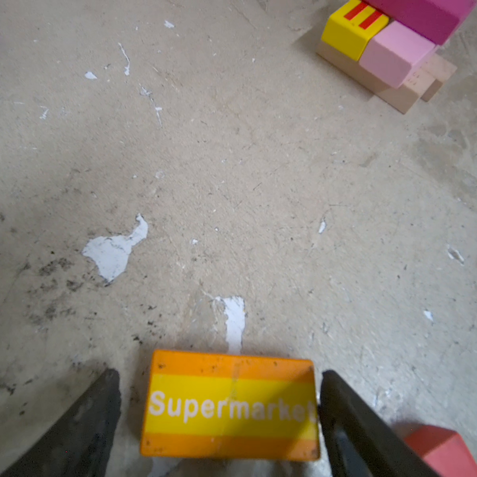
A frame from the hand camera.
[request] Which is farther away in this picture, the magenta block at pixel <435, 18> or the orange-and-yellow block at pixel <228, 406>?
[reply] That would be the magenta block.
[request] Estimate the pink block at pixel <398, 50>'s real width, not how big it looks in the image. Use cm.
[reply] 3.1cm, roughly.
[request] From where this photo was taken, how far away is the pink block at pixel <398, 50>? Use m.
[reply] The camera is 0.155m from the pink block at pixel <398, 50>.
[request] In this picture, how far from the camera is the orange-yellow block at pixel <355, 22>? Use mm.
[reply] Maybe 164mm.
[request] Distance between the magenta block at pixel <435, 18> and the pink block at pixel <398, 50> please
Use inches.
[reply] My estimate is 1.1in.
